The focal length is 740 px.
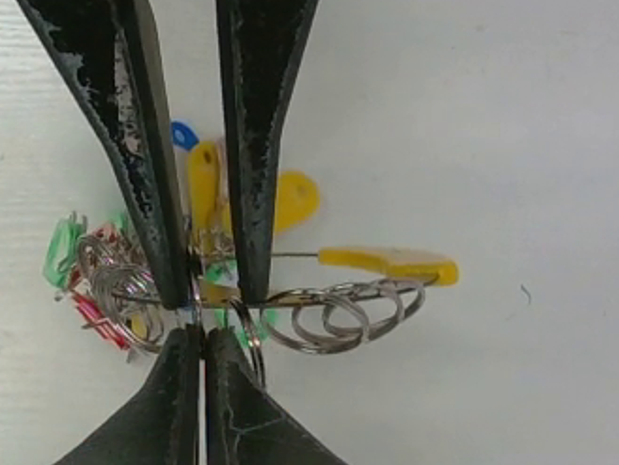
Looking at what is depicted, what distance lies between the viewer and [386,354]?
0.339 metres

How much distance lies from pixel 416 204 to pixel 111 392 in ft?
0.524

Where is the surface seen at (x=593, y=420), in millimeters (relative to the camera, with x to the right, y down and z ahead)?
(134, 90, 366)

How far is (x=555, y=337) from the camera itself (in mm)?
360

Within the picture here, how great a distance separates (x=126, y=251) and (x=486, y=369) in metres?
0.175

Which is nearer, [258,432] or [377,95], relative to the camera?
[258,432]

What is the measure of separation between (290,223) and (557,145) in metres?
0.132

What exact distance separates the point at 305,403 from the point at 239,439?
0.248 meters

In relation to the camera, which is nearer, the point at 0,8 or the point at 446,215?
the point at 0,8

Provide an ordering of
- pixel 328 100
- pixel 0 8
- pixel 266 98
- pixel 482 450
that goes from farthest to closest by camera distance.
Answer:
1. pixel 482 450
2. pixel 328 100
3. pixel 0 8
4. pixel 266 98

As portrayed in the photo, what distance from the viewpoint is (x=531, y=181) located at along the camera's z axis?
35.6cm

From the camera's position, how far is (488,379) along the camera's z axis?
352 mm

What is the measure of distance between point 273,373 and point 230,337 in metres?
0.196

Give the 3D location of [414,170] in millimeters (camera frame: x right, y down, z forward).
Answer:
(46, -28, 341)

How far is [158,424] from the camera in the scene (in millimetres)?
92

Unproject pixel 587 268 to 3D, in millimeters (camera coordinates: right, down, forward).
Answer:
(130, 17, 364)

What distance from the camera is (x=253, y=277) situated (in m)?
0.137

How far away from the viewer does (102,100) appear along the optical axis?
11.0 centimetres

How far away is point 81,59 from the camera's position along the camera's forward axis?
0.343ft

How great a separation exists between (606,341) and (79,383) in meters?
0.247

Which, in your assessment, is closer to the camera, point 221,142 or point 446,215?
point 221,142

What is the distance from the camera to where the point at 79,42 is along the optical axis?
0.337 feet

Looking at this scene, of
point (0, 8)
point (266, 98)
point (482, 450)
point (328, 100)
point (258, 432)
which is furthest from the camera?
point (482, 450)
